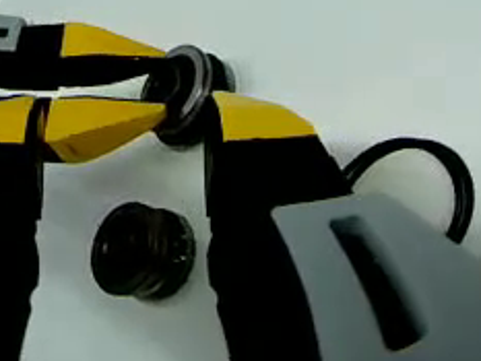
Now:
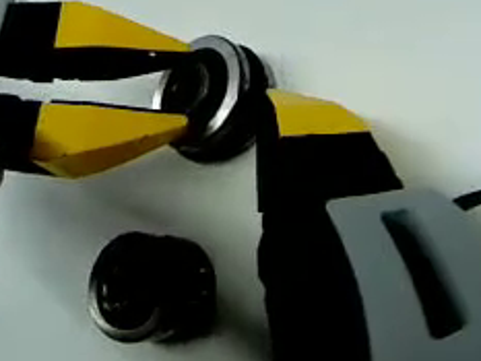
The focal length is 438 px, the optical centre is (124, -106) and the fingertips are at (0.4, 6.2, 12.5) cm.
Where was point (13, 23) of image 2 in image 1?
[25, 42]
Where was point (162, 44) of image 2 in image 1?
[144, 52]
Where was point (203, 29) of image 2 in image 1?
[178, 41]
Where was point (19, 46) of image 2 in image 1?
[32, 59]
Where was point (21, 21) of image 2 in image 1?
[32, 40]
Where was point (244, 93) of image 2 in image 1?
[206, 89]
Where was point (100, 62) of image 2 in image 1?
[96, 70]
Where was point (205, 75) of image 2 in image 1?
[178, 75]
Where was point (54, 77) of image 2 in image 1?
[59, 86]
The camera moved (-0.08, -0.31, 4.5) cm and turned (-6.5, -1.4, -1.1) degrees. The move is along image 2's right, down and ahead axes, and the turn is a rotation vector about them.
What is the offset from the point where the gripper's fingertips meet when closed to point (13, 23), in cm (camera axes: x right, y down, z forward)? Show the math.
Match in image 1: (25, 42)
Lens distortion: too large to triangulate
Depth by eye: about 15.4 cm
Right of the camera: about -4.1 cm
Down from the camera: about 4.8 cm
From the fingertips = (right, down, depth) - fingertips = (-4.1, 4.8, 15.4) - (0.4, 6.2, 12.5) = (-4.5, -1.4, 2.9) cm
Between the fingers? no
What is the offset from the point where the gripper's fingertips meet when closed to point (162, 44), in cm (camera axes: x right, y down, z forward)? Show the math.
Match in image 1: (144, 52)
Lens distortion: too large to triangulate
Depth by eye: about 14.4 cm
Right of the camera: about 1.3 cm
Down from the camera: about 5.2 cm
From the fingertips = (right, down, depth) - fingertips = (1.3, 5.2, 14.4) - (0.4, 6.2, 12.5) = (0.9, -1.0, 1.9) cm
Between the fingers? no
